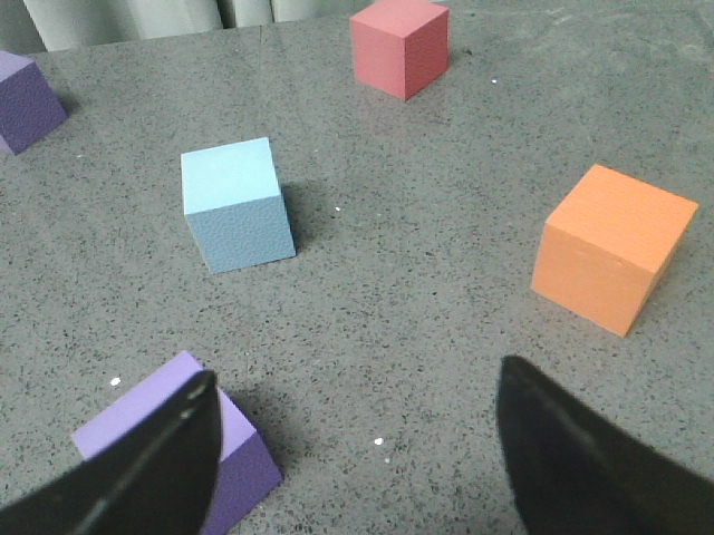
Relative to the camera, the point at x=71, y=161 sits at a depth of 47.5 centimetres.
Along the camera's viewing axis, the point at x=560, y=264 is 31.5 centimetres out.
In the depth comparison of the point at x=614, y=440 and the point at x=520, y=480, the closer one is the point at x=614, y=440.
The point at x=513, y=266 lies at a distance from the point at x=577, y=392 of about 9.2 centimetres.
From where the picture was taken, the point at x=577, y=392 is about 30.1 centimetres away.
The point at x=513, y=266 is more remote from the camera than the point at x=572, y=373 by 5.3 centimetres.
